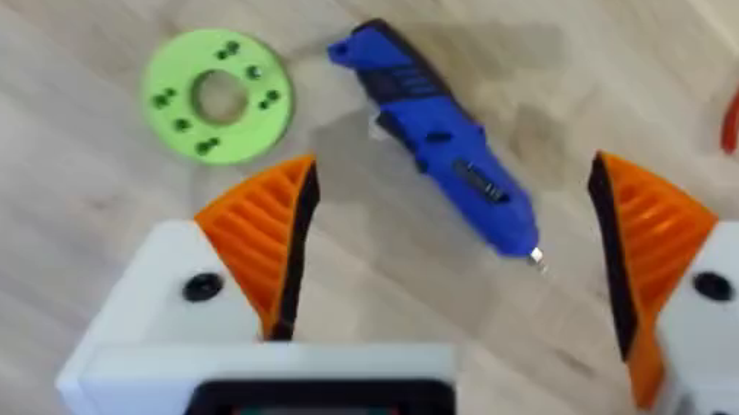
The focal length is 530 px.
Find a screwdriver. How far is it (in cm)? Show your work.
Pixel: (438, 155)
Edges: (350, 33), (538, 252)
Size in pixels = √((538 − 350)² + (252 − 33)²) = 289 px
Physical size ≈ 20.6 cm
Distance from the camera = focal length × physical size ÷ size in pixels = 530 × 20.6 ÷ 289 = 37.8 cm
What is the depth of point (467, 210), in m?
0.376
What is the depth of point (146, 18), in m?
0.345
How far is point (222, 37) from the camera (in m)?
0.338
